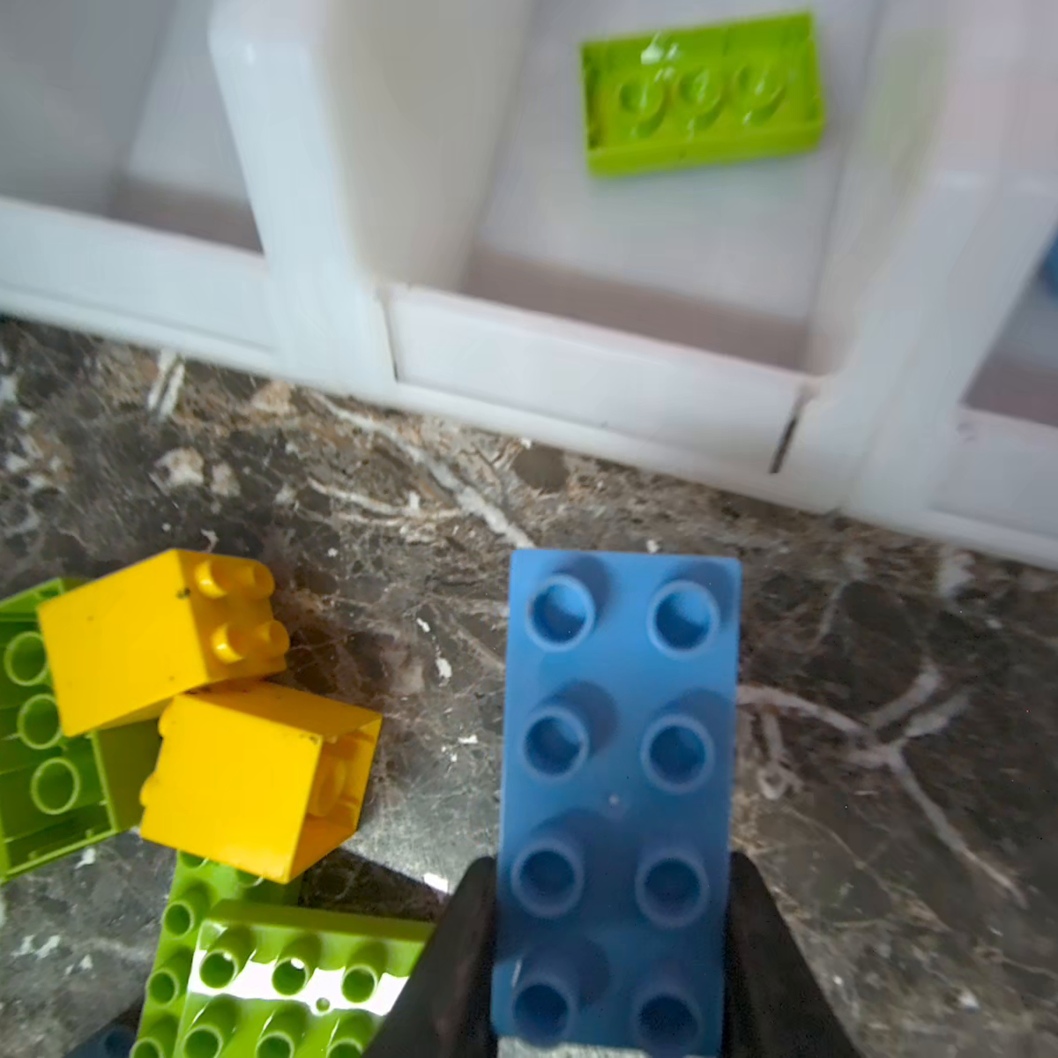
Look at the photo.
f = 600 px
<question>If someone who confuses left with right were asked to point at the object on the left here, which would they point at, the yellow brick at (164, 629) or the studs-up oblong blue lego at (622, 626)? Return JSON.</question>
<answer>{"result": "the studs-up oblong blue lego"}</answer>
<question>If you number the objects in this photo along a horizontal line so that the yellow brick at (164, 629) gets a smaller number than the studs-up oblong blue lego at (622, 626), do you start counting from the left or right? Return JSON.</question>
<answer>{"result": "left"}</answer>
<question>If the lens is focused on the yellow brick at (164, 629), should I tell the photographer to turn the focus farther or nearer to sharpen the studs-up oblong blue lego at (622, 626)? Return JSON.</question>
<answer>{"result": "nearer"}</answer>
